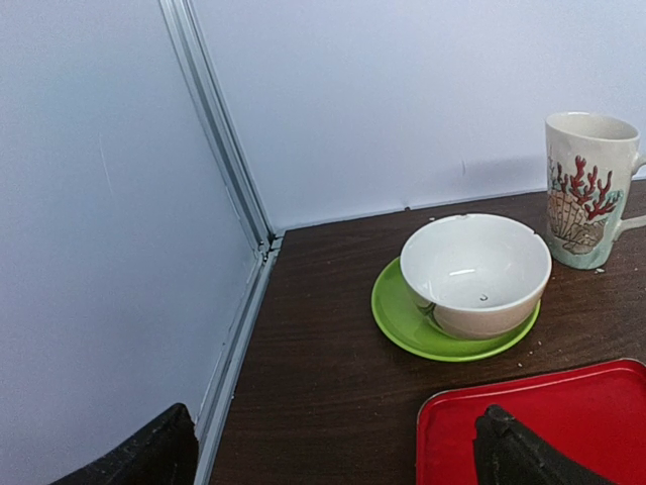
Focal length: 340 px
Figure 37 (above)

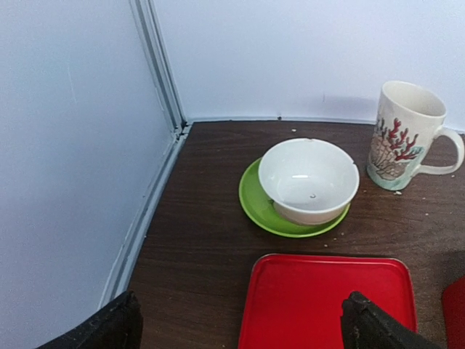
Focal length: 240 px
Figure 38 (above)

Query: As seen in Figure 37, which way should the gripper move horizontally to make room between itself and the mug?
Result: left
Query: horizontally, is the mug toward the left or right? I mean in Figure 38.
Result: right
